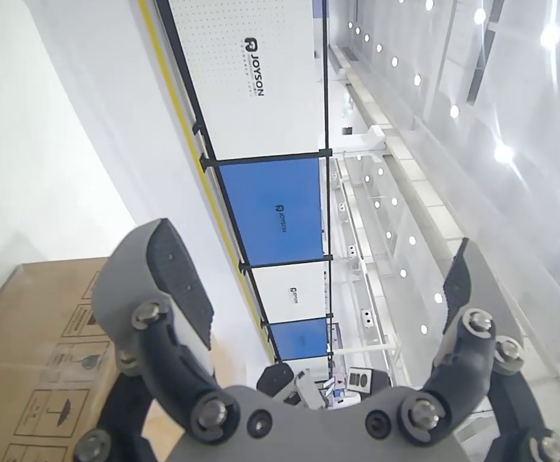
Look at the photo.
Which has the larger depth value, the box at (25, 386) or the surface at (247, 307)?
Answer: the surface at (247, 307)
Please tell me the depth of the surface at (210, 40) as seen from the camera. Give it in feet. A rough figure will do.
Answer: 7 ft
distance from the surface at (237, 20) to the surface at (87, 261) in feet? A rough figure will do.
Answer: 7 ft
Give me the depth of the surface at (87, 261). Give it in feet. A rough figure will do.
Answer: 1 ft
